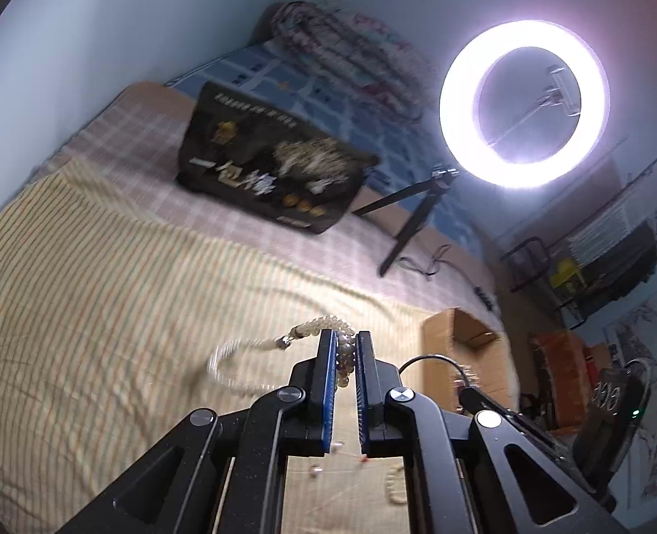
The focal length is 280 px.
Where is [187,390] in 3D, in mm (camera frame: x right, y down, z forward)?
(-129, 111, 218)

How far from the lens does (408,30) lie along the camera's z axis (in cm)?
94.5

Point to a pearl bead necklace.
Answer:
(236, 368)

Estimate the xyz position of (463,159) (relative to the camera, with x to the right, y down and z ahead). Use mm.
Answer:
(181, -146, 334)

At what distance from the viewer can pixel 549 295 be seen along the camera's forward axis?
2.31m

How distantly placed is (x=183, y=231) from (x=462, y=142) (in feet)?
1.17

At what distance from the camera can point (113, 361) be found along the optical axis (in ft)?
0.62

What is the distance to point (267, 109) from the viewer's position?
273 millimetres

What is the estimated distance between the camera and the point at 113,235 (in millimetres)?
240

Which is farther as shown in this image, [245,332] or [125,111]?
[125,111]

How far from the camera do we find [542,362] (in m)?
1.38

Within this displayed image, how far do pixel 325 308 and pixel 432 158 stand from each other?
1.03 metres

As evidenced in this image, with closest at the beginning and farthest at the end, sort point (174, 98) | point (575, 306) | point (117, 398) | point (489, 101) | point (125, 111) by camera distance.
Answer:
point (117, 398) < point (489, 101) < point (125, 111) < point (174, 98) < point (575, 306)

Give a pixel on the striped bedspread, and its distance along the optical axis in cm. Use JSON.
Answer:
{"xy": [112, 275], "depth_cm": 22.2}

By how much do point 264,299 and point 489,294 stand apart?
620 mm

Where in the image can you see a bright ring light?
(525,105)

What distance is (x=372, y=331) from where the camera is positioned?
0.38 metres

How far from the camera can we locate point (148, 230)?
0.27 metres

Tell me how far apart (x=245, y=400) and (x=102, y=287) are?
0.587 feet

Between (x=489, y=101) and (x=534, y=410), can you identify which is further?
(x=534, y=410)
